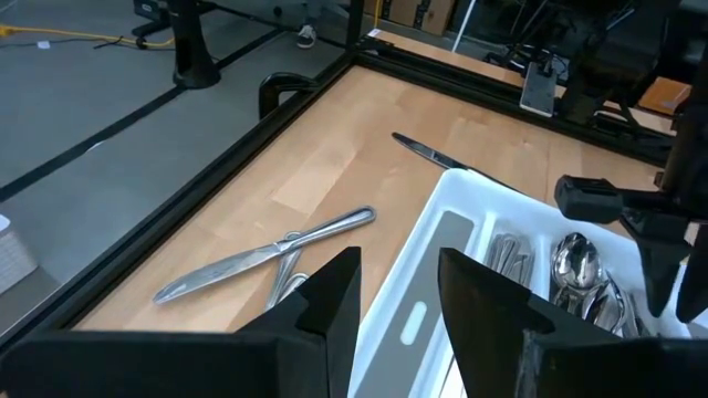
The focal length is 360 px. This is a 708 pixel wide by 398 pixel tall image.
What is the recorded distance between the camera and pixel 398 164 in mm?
453

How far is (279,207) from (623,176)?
47.6 cm

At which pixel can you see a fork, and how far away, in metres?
(285, 269), 0.325 metres

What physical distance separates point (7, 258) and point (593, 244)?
1491 millimetres

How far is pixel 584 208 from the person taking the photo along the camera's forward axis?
24.3 cm

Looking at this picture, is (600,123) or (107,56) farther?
(107,56)

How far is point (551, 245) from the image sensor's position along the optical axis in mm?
362

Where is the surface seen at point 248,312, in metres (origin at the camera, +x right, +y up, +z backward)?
(-0.089, -0.090, -0.294)

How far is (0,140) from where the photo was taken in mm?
1583

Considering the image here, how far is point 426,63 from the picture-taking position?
0.629 m

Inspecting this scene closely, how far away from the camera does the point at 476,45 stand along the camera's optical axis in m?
3.026

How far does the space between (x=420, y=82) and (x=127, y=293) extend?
50.9 centimetres

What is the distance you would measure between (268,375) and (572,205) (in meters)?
0.262

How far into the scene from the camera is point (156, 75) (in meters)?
2.111

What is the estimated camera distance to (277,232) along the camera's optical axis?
1.159 ft

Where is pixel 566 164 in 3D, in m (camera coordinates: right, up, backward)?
(0.296, 0.055, -0.502)

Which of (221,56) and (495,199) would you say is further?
(221,56)

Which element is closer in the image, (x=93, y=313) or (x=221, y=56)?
(x=93, y=313)
